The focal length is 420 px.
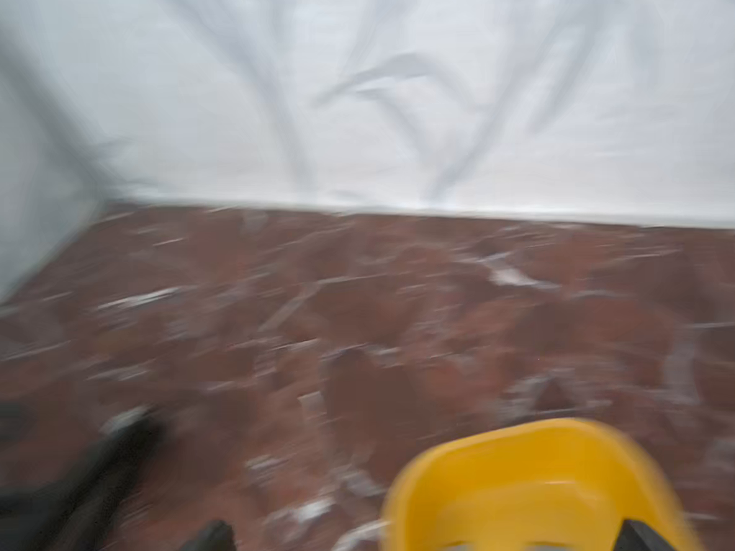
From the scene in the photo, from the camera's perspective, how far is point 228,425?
40.9 centimetres

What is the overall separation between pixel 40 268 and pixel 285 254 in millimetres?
393

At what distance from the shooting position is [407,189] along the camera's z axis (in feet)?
2.055

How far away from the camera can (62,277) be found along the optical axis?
25.95 inches

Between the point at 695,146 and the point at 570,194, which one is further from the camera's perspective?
the point at 570,194

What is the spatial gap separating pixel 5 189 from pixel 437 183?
617 mm

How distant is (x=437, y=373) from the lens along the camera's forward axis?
39.2 cm

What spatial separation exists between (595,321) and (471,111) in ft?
0.929

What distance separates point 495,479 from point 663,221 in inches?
14.16

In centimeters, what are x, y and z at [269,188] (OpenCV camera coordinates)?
(-15.7, -13.3, 73.3)

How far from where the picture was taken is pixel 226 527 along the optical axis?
0.310ft

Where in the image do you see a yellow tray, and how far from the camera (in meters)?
(517, 434), 0.267 meters

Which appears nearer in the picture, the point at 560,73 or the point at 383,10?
the point at 560,73

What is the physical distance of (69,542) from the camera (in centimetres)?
35.8

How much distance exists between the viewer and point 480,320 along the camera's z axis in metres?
0.421

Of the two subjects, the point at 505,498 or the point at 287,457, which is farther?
the point at 287,457

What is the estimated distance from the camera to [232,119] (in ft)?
2.206

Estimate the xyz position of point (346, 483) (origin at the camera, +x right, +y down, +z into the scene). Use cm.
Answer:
(-1.5, 16.0, 34.1)
